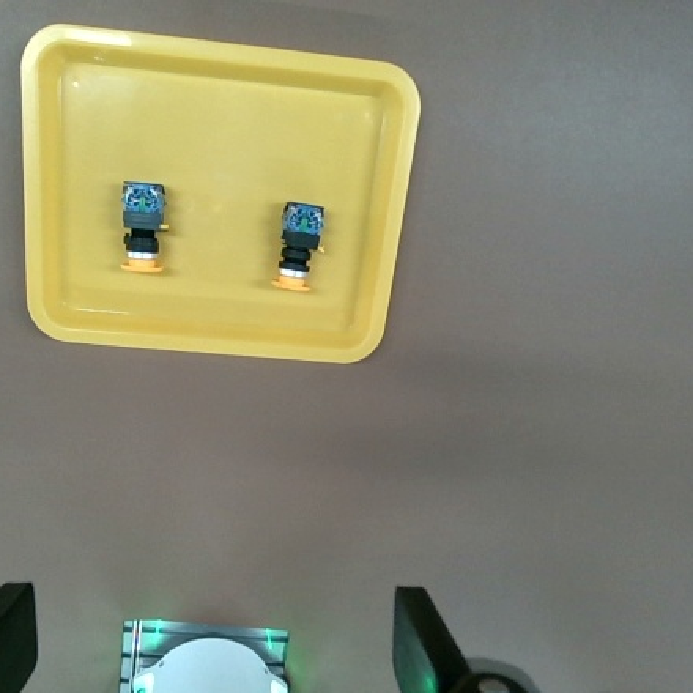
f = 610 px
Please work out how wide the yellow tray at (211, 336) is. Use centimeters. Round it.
Approximately 33cm
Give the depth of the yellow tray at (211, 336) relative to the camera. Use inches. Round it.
Approximately 23in
